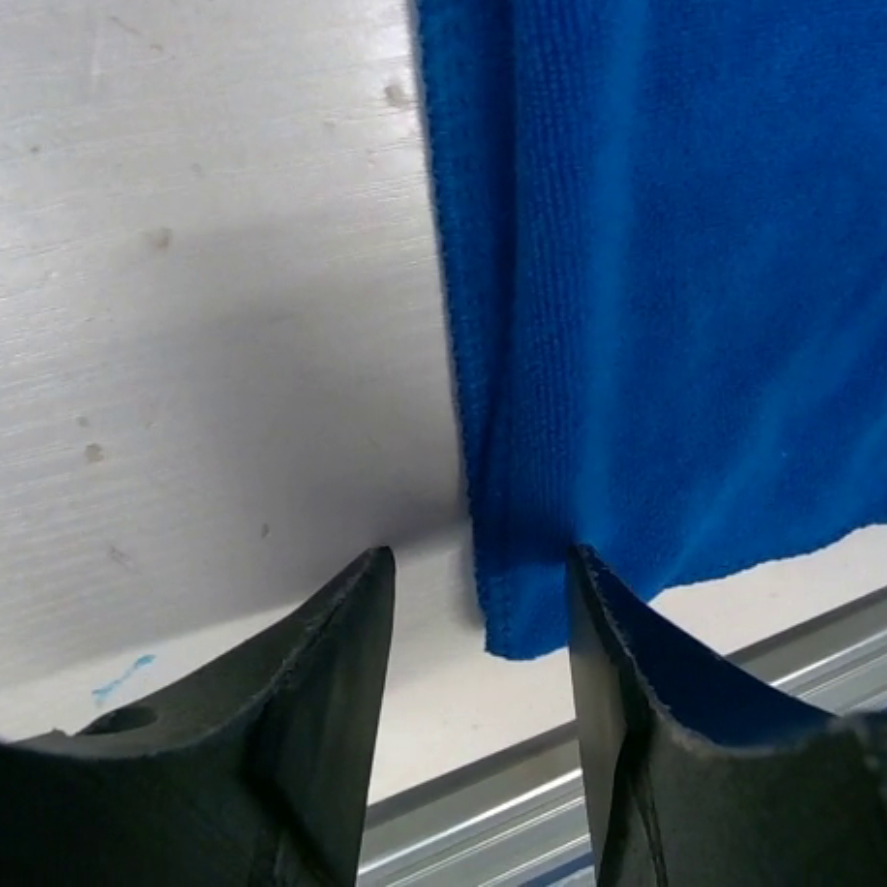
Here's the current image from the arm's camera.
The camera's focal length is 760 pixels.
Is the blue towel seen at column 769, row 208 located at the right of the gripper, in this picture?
Yes.
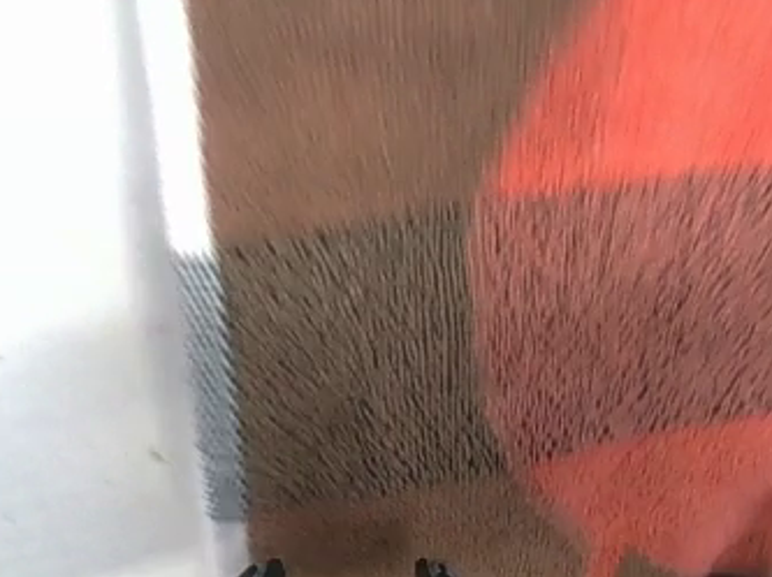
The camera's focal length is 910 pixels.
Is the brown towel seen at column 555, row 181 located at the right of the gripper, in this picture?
Yes.
